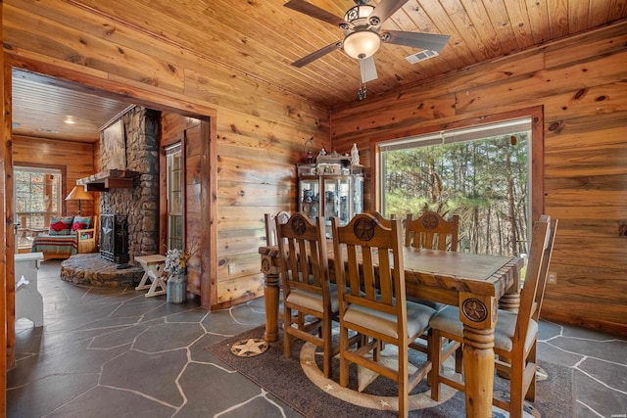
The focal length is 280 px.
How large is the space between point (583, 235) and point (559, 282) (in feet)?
1.70

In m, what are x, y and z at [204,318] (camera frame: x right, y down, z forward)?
(-1.18, 1.18, 3.04)

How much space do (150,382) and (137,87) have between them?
8.15ft

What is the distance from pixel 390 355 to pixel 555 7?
3205 mm

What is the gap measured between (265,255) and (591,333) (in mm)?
3076

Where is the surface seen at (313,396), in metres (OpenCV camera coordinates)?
(0.00, 1.17, 1.76)

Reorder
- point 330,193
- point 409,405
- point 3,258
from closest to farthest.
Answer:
point 3,258
point 409,405
point 330,193

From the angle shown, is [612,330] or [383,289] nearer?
[383,289]

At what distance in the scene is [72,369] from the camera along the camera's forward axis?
2076 mm

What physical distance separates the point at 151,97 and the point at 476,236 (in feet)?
13.0

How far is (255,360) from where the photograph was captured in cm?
218

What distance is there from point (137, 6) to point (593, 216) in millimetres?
4538

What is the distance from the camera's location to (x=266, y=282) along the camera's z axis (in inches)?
94.7

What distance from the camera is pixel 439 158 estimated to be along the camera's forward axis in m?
3.76

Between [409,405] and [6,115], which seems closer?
[409,405]

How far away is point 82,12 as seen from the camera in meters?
2.35

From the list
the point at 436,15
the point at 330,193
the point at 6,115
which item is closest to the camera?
the point at 6,115

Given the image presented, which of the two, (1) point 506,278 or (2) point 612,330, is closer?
(1) point 506,278

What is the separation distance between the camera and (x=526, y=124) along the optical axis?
3111mm

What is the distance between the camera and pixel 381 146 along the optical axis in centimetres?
422

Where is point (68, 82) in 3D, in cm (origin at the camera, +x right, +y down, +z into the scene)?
(-201, -104, 231)

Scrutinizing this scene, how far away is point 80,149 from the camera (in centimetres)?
754

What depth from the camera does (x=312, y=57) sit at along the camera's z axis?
92.3 inches
